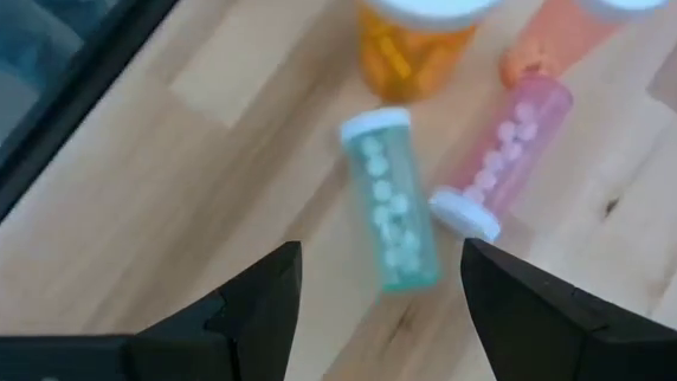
Query: What distance is the pink bottle at (x=502, y=154) from the camera at? Tell me briefly.
Result: Roughly 14.1cm from the viewpoint.
Query: Find the distance between the surface at (x=501, y=167) and the pink bottle at (x=502, y=154). Tell me briefly.
Result: 0.5cm or so.
Query: How far apart are the surface at (x=360, y=344) and the surface at (x=90, y=143) in real space, point to point? Tell me briefly.
Result: Looks like 13.8cm.
Query: Which is at less depth: the surface at (x=360, y=344) or the surface at (x=371, y=24)? Tell me briefly.
Result: The surface at (x=371, y=24), by the look of it.
Query: Estimate the camera's range to the surface at (x=90, y=143). Tell me briefly.
Result: Looks like 16.1cm.
Query: How far is the surface at (x=479, y=380) from where the picture was taken? Tell me briefly.
Result: 14.2cm from the camera.
